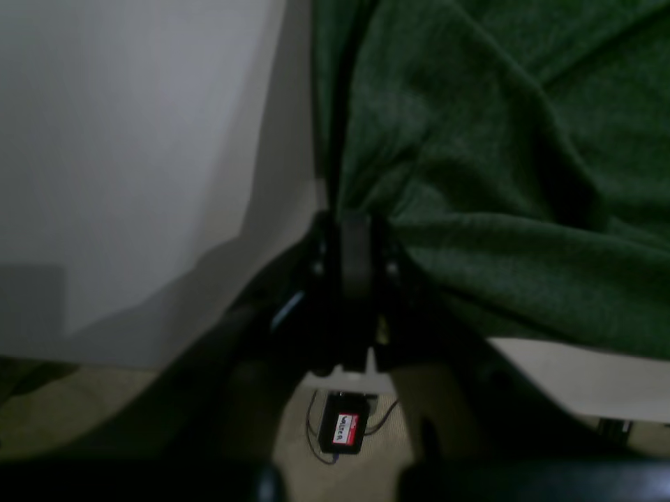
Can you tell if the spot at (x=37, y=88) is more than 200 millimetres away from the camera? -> no
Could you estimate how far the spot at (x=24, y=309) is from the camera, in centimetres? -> 11.4 centimetres
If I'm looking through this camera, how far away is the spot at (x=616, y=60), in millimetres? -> 147 millimetres
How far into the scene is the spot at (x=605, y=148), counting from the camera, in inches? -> 5.8 inches
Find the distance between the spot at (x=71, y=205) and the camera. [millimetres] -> 113 millimetres
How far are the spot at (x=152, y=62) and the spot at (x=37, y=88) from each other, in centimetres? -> 3.2 centimetres
